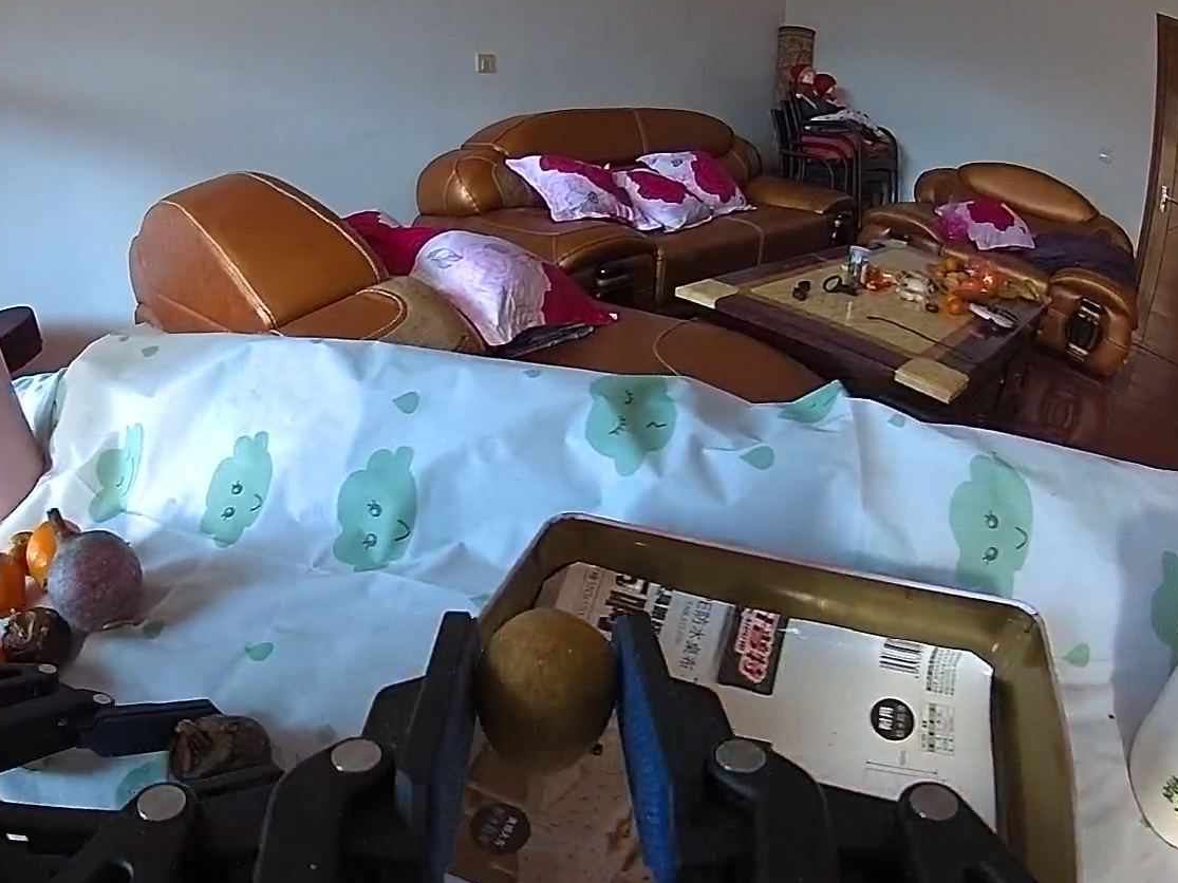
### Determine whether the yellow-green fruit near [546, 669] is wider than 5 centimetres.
no

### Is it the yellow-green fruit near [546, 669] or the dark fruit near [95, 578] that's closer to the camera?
the yellow-green fruit

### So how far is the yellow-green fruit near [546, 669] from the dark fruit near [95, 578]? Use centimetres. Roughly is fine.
24 centimetres

